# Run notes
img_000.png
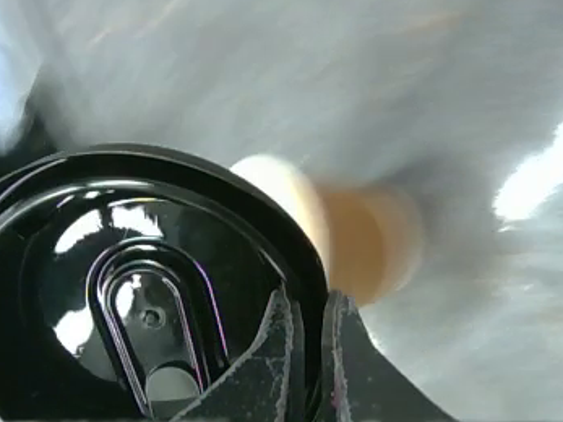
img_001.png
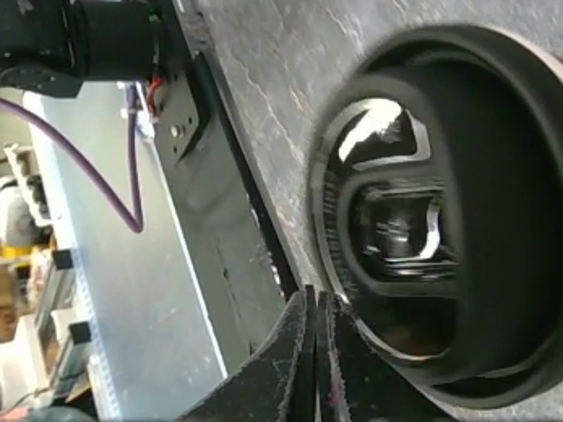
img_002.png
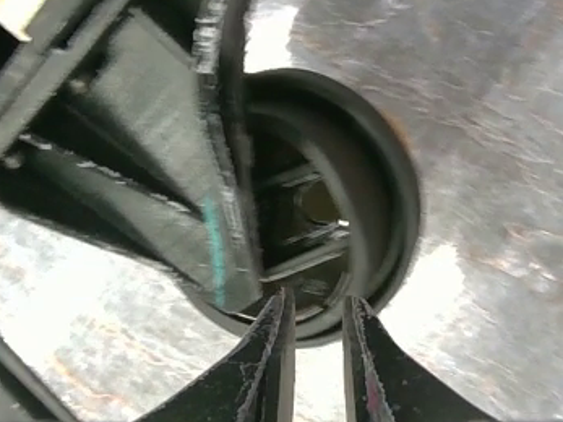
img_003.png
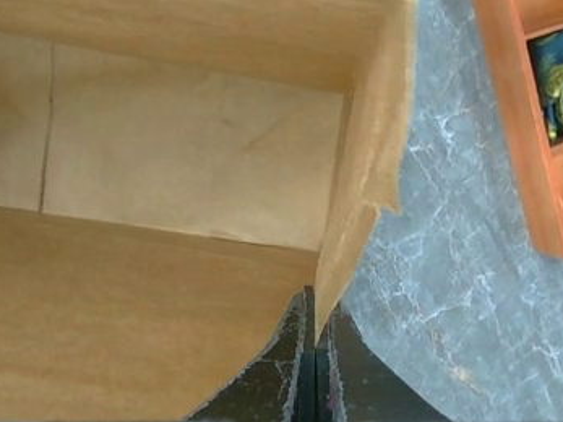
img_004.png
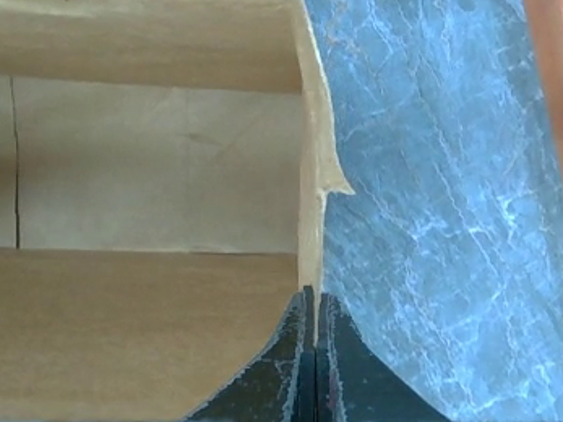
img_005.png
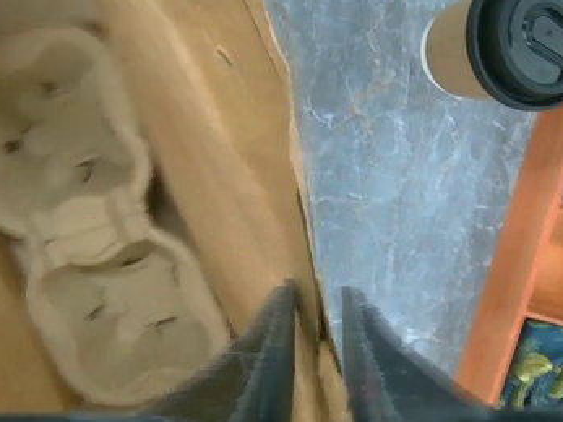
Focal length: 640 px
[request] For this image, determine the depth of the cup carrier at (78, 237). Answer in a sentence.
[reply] The camera sees the cup carrier at (78, 237) at a depth of 35.7 centimeters.
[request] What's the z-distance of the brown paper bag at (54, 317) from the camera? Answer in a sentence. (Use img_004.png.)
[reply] The picture puts the brown paper bag at (54, 317) at a depth of 30.5 centimeters.
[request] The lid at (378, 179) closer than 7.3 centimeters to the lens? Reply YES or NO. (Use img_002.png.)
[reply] NO
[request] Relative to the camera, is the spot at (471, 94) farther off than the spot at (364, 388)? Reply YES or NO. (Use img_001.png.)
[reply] YES
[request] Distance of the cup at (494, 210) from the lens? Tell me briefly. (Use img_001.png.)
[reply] The cup at (494, 210) sits 11.2 centimeters from the camera.
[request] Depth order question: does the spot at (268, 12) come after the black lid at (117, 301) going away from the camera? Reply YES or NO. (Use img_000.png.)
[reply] YES
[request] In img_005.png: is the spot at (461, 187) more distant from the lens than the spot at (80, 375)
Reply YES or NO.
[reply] YES
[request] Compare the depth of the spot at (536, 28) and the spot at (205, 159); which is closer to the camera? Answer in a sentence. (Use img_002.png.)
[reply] Between the spot at (536, 28) and the spot at (205, 159), the lens is nearest to the spot at (205, 159).
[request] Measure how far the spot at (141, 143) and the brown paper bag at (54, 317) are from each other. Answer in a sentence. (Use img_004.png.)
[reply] The distance of the spot at (141, 143) from the brown paper bag at (54, 317) is about 14.4 centimeters.
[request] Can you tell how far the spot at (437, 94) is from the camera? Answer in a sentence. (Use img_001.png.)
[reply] The camera sees the spot at (437, 94) at a depth of 12.2 centimeters.
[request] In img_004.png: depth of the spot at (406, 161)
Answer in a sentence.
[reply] The spot at (406, 161) lies at roughly 45.6 centimeters from the camera.
